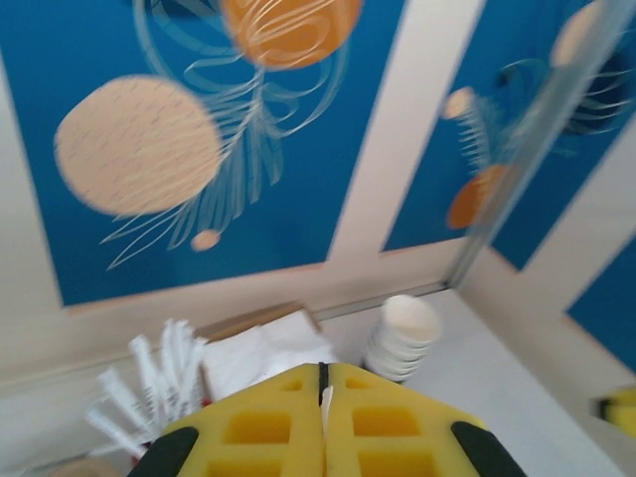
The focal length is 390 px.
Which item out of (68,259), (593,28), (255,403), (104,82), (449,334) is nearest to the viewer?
(255,403)

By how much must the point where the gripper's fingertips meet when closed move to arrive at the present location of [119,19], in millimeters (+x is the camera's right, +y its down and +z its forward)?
(-185, -236, 263)

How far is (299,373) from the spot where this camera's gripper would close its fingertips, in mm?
12

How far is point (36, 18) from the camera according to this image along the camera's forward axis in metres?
0.331

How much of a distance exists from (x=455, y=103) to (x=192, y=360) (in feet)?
1.762

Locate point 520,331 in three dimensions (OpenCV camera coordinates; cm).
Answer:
(44.2, 20.5, 85.0)

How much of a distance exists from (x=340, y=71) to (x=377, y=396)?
484mm

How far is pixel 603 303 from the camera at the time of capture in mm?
701

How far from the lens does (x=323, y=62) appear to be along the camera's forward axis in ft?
1.556

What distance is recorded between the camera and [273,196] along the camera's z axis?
570mm

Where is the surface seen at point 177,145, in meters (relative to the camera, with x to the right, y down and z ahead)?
(-0.165, -0.108, 0.456)

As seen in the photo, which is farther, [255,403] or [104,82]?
[104,82]

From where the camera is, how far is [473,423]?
6.2 centimetres

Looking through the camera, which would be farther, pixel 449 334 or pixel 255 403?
pixel 449 334

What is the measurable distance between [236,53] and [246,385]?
0.456 metres

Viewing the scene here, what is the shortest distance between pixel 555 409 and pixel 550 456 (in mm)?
106

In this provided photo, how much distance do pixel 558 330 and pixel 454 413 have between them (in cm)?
85.8

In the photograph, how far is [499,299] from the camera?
2.907ft

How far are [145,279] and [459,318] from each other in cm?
65.7

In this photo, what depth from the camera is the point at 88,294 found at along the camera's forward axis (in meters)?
0.529

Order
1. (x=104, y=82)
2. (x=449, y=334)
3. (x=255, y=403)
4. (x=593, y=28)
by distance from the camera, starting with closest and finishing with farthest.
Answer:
1. (x=255, y=403)
2. (x=104, y=82)
3. (x=593, y=28)
4. (x=449, y=334)

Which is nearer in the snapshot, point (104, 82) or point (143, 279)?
point (104, 82)

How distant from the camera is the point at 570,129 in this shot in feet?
2.350

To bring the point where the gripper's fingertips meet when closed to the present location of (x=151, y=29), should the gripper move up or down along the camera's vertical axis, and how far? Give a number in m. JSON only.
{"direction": "up", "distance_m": 0.236}

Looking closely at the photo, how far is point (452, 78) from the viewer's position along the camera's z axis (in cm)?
58.4

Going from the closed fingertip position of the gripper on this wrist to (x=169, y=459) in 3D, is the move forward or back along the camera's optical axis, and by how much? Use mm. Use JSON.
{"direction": "back", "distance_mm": 39}

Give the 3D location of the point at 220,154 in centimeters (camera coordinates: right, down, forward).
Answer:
(-12.3, -10.4, 48.9)
